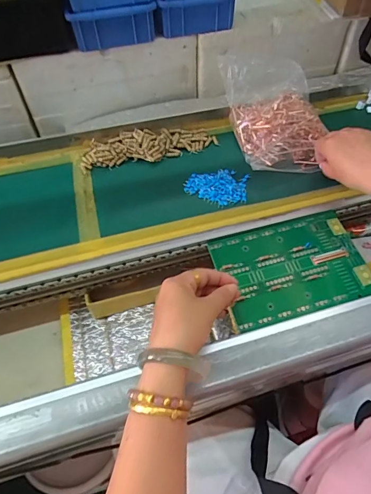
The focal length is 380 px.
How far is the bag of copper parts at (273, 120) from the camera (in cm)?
57.1
